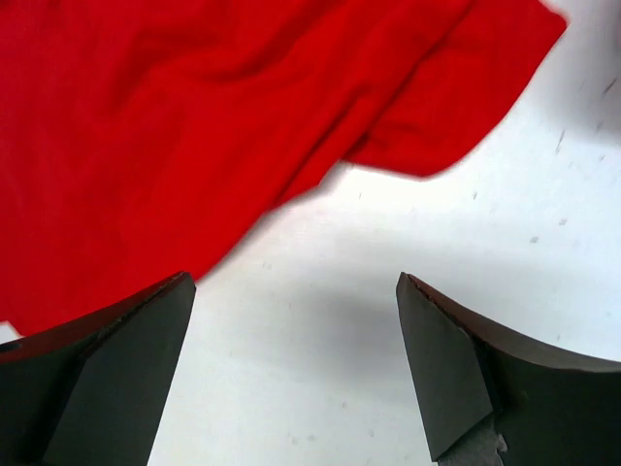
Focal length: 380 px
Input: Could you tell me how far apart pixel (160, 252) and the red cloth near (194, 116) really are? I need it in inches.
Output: About 4.4 in
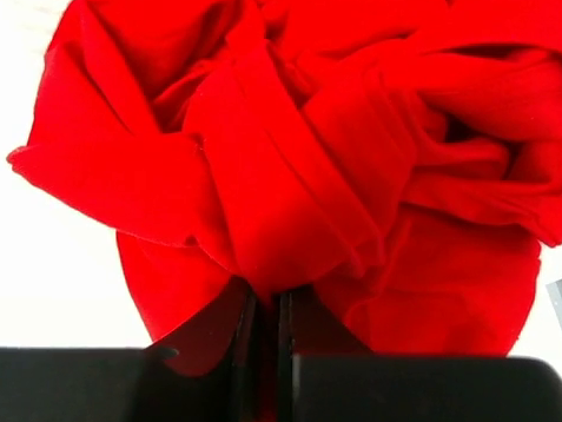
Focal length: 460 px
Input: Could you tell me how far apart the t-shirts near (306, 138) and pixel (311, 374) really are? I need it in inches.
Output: About 3.4 in
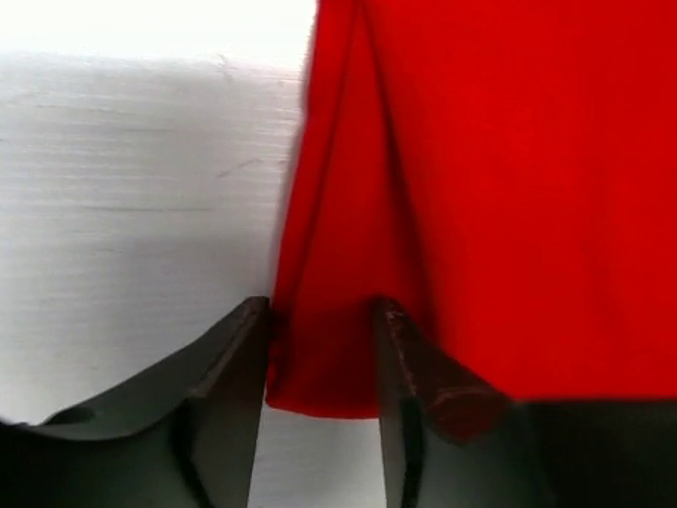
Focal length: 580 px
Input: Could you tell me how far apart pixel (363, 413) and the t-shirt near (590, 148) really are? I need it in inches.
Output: About 3.6 in
